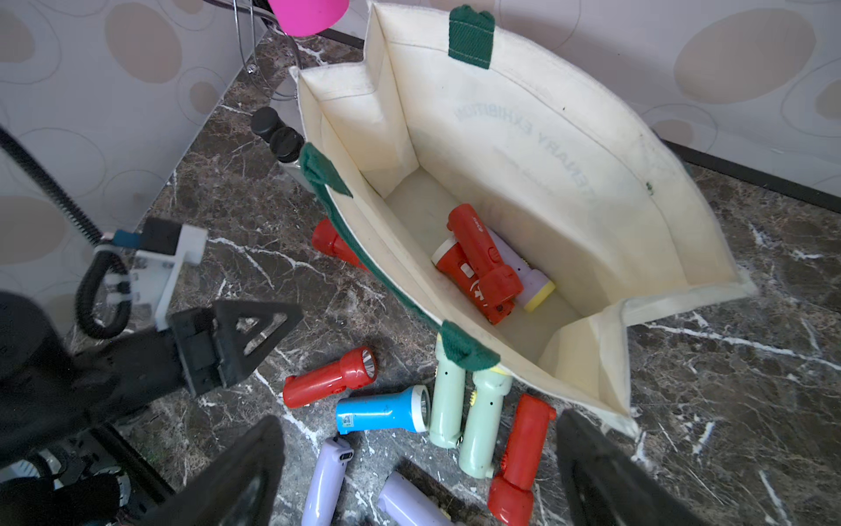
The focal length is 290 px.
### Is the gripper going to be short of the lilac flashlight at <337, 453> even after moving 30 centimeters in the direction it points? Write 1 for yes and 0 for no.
0

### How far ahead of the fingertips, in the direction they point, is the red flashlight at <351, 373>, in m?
0.204 meters

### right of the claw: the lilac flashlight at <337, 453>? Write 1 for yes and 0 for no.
0

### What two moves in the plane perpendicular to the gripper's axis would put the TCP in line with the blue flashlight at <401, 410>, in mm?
left by 22 millimeters and down by 211 millimeters

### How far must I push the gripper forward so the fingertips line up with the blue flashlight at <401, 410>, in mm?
173 millimeters

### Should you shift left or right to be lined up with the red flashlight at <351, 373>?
left

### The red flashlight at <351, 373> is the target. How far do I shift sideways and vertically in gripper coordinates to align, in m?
left by 0.085 meters and down by 0.190 meters

